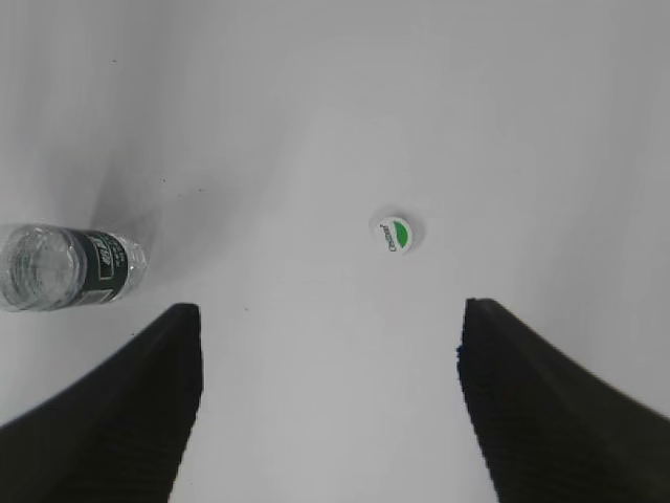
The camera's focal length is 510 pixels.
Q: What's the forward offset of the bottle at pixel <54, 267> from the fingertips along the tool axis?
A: ~201 millimetres
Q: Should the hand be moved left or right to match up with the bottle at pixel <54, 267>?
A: Left
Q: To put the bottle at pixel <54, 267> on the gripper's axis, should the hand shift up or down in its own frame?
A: Down
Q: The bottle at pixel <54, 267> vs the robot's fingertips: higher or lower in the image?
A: Higher
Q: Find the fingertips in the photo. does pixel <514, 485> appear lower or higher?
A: Lower
